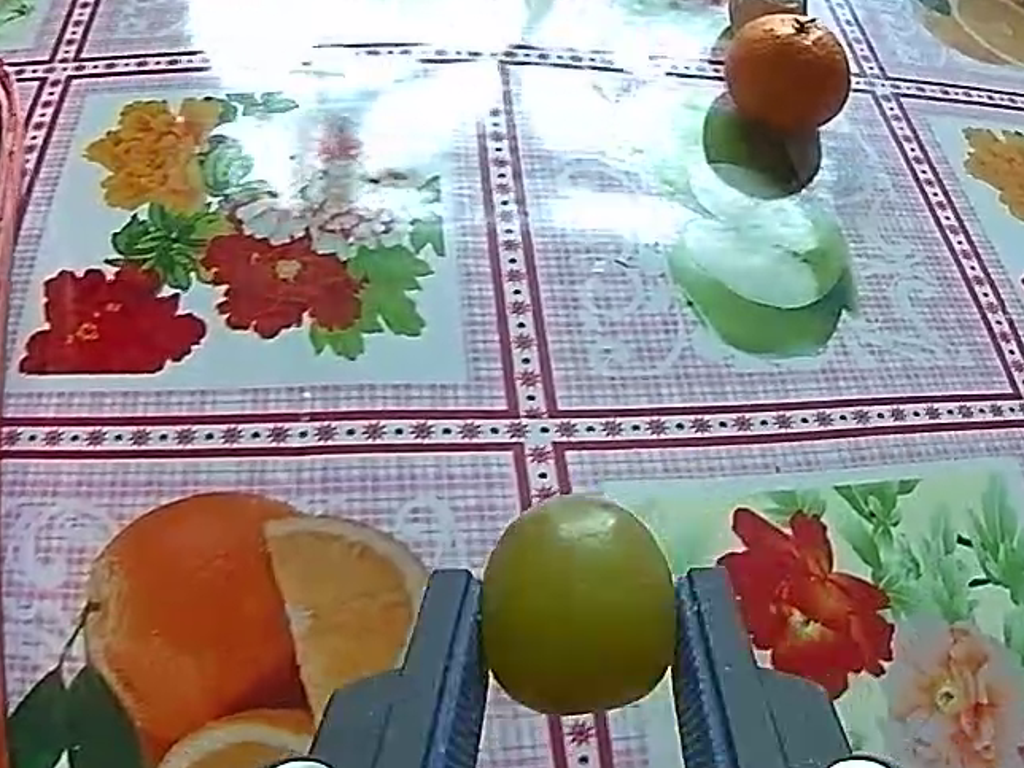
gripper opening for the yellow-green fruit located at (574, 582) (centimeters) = 2.3
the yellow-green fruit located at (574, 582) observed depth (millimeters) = 111
